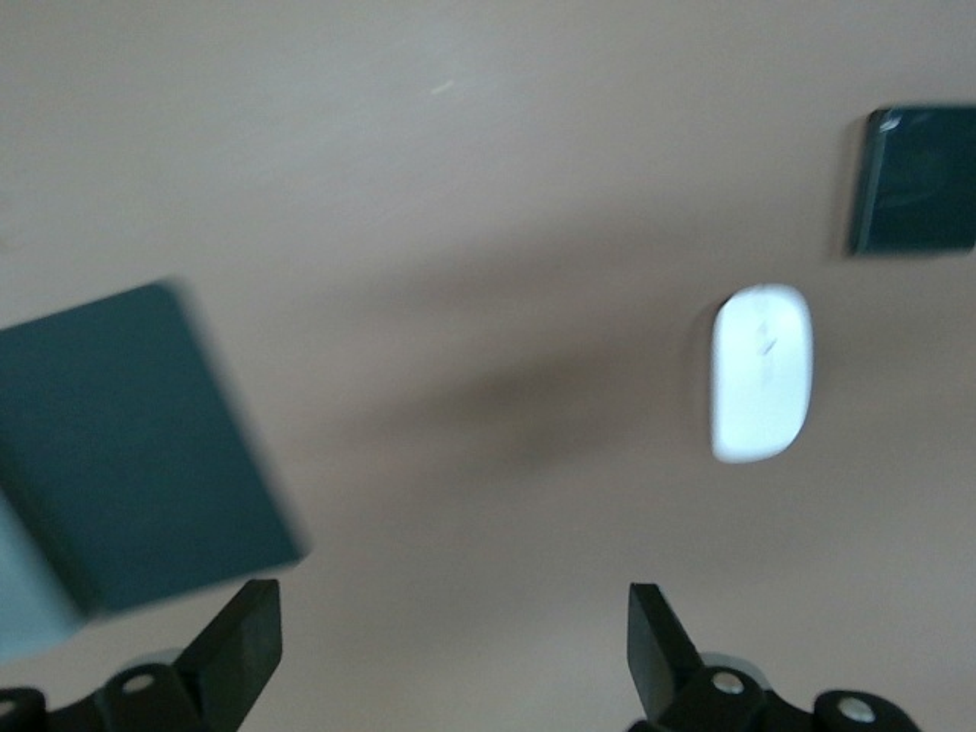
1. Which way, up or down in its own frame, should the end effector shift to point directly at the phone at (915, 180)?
Move the gripper up.
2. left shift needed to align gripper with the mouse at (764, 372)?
No.
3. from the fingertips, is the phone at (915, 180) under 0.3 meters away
No.
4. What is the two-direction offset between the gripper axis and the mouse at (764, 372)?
It's 182 millimeters right and 44 millimeters up.
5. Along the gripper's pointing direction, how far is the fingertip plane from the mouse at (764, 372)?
About 213 millimeters along the axis.
